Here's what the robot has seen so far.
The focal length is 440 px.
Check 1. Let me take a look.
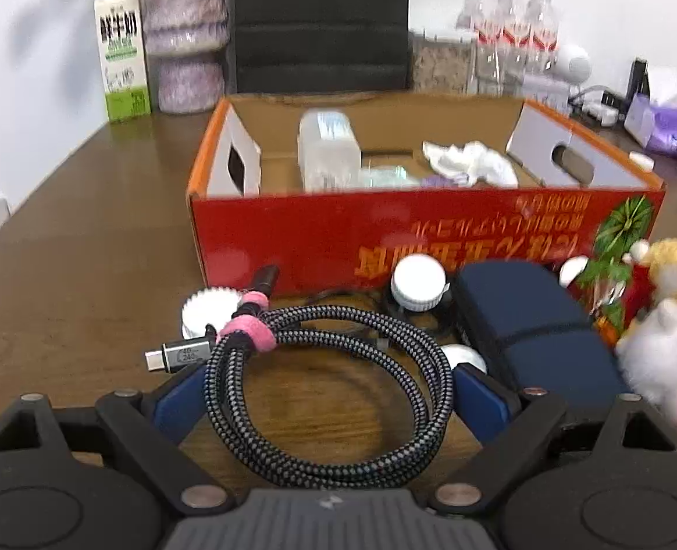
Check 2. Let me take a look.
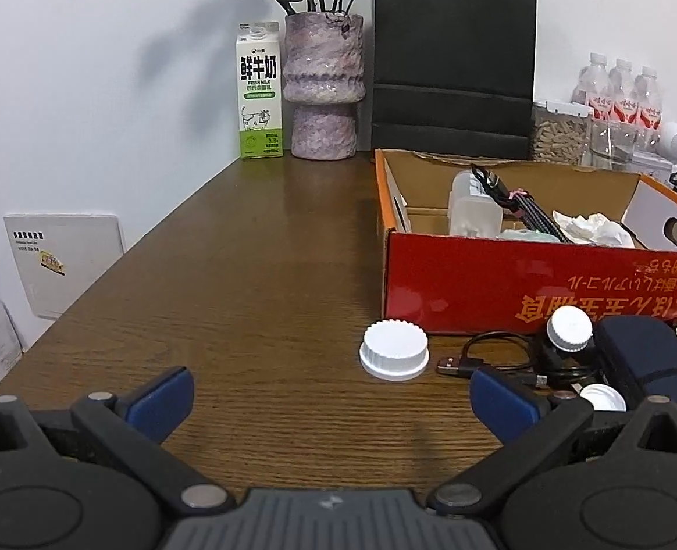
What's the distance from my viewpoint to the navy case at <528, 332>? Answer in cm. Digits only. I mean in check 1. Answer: 19.9
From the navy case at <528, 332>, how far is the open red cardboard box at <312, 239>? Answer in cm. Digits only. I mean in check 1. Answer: 12.3
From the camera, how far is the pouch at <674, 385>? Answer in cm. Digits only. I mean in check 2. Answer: 18.3
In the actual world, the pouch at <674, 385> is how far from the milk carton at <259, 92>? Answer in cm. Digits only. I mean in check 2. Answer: 67.8
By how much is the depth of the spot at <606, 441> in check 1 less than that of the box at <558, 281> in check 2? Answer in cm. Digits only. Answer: 17.8
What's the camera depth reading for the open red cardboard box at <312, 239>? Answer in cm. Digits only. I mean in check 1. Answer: 23.4
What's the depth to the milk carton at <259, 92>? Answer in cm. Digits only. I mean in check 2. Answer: 66.1
